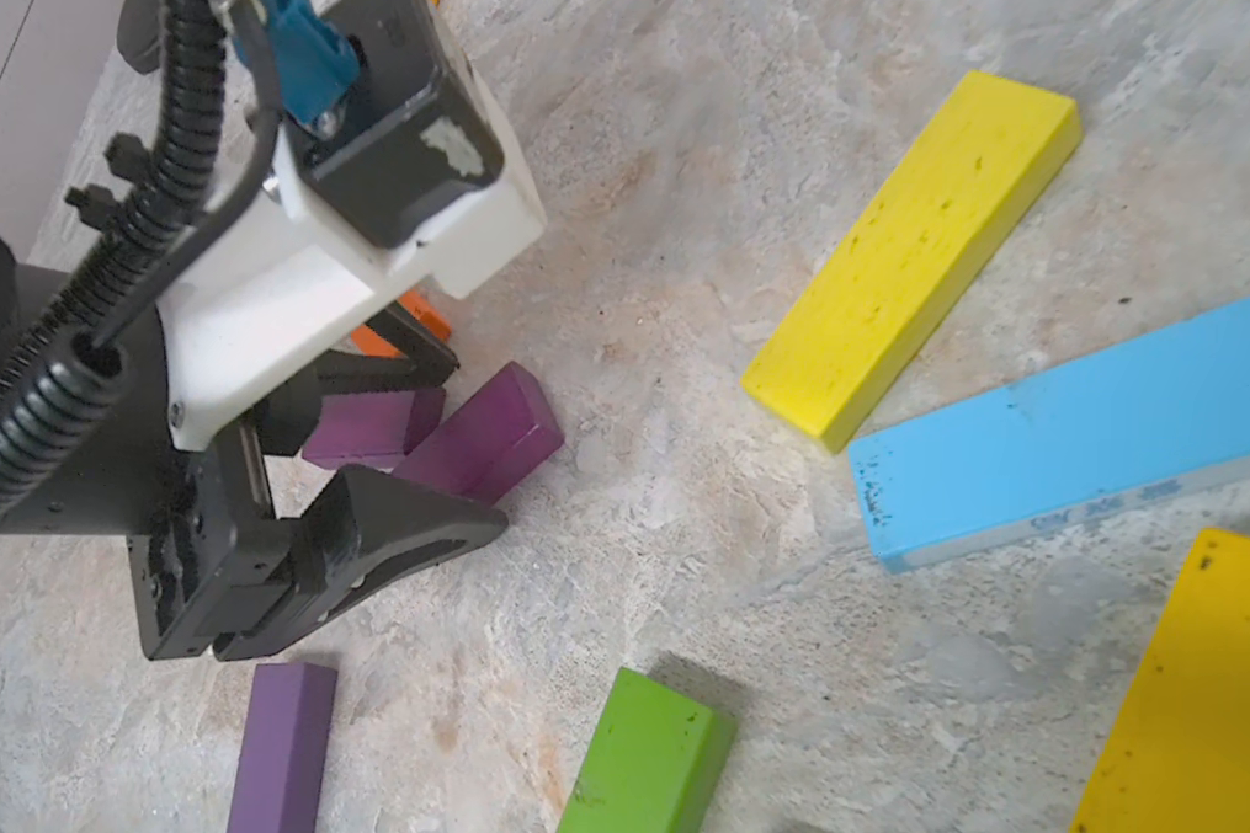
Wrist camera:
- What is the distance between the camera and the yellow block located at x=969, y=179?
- 195 millimeters
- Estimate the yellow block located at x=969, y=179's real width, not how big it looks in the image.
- 30 millimeters
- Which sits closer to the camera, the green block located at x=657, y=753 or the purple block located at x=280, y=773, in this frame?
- The green block
